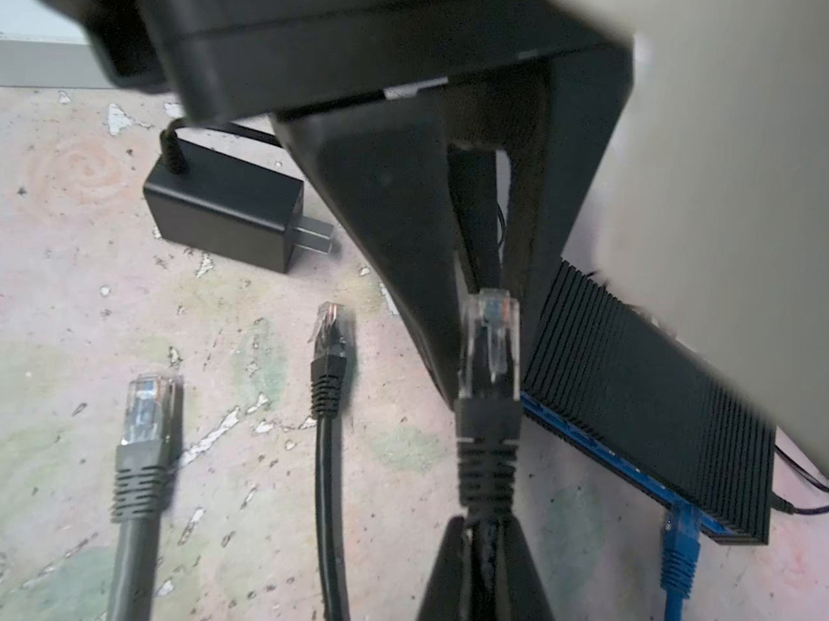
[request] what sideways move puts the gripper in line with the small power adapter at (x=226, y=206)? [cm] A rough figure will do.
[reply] Around 9 centimetres to the left.
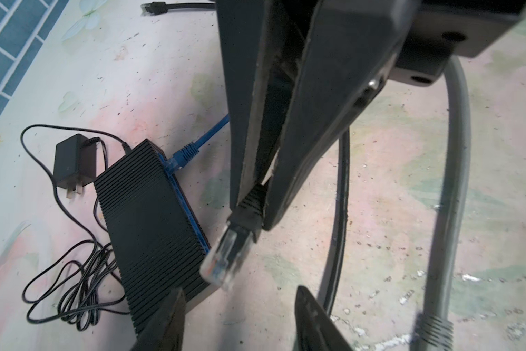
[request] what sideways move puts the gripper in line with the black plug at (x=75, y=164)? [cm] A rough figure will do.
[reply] Around 17 centimetres to the left.
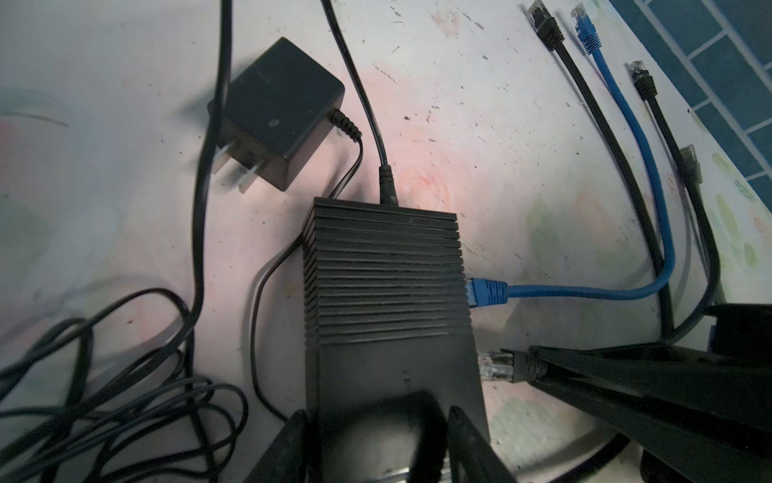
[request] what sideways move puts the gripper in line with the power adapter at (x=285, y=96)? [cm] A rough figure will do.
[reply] Around 4 centimetres to the left.
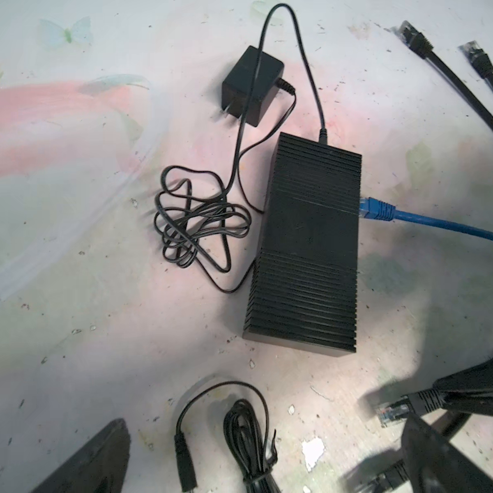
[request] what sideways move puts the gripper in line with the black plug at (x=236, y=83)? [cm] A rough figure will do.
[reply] Around 2 centimetres to the left.
